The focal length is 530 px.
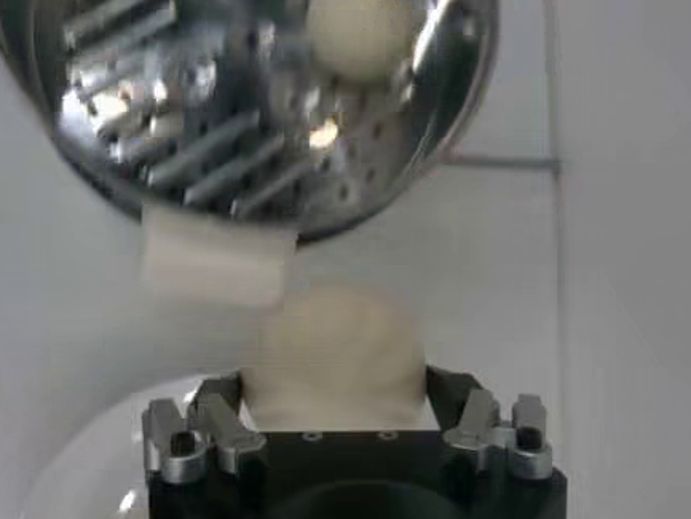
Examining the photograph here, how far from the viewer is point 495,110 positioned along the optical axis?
0.571 metres

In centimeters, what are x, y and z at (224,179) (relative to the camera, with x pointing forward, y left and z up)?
(34.7, 8.1, 5.3)

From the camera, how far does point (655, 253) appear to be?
444 millimetres

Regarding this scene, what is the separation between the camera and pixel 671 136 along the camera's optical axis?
438 mm

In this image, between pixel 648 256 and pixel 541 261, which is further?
pixel 541 261

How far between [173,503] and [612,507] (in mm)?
465

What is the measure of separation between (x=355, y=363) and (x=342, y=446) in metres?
0.072

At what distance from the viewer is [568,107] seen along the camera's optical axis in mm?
569

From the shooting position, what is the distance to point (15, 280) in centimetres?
44.0

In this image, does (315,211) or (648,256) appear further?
(648,256)

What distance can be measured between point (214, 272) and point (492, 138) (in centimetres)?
38.3

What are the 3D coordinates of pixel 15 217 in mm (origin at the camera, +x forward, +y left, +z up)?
(448, 294, 37)

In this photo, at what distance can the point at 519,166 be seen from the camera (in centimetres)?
56.7

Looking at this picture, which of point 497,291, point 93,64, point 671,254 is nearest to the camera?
point 93,64

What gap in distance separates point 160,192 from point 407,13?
0.199m

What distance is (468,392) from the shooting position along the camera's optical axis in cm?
20.1

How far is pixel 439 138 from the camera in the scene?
325 mm

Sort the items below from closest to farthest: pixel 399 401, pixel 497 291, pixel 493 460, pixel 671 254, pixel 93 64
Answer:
pixel 493 460
pixel 399 401
pixel 93 64
pixel 671 254
pixel 497 291

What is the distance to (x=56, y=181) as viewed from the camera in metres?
0.460

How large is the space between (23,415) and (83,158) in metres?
0.281

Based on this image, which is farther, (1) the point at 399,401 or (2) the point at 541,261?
(2) the point at 541,261

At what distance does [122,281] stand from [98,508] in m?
0.191

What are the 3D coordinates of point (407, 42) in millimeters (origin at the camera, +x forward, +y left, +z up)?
(357, -41, 146)
